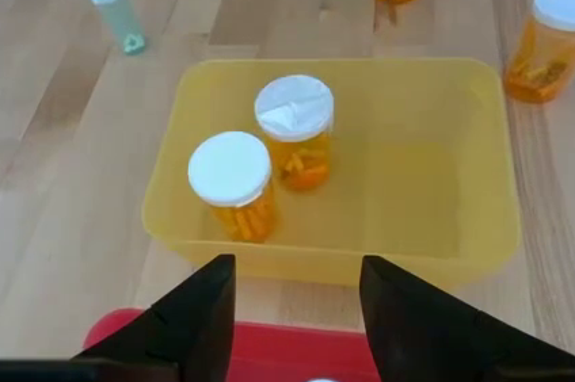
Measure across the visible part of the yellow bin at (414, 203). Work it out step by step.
True size ≈ 18.6 cm
Edges: (153, 173), (513, 173)
Size in pixels = 513 − 153 = 360 px
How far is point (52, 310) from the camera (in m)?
0.290
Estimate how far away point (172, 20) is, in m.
0.414
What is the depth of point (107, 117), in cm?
36.7
